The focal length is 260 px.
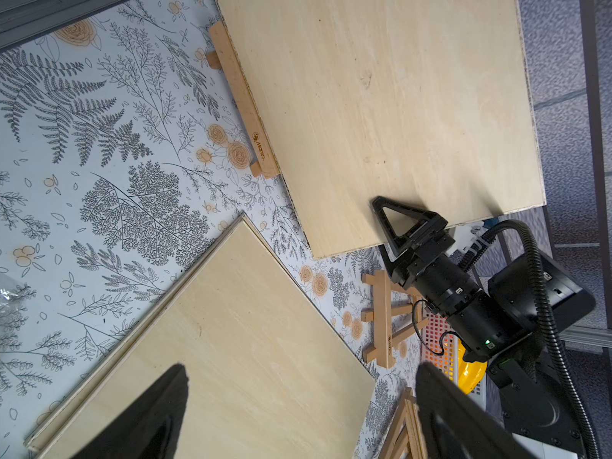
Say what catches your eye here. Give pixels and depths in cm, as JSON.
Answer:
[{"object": "standing easel", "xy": [245, 103], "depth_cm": 35.0}]

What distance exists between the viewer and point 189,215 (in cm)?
33.3

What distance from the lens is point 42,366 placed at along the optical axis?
0.757ft

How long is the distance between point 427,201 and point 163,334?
0.349 metres

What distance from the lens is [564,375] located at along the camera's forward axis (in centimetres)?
23.7

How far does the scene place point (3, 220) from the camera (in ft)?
0.725

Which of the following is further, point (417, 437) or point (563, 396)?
point (417, 437)

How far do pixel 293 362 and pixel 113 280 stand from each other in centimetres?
27.6

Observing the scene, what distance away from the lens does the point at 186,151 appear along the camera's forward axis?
33.7cm

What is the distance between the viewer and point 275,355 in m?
0.389

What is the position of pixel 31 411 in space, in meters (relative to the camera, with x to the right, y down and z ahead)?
(-0.246, 0.152, 0.224)

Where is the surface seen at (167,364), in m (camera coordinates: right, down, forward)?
(-0.157, 0.143, 0.288)

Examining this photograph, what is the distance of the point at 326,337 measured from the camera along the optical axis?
46.7 cm

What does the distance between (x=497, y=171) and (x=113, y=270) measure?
0.439 meters

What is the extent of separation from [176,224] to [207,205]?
4.9 centimetres

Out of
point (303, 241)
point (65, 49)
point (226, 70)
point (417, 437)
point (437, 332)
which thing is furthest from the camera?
point (437, 332)

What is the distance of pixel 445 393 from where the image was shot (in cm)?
7.6

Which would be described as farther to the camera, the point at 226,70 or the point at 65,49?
the point at 226,70
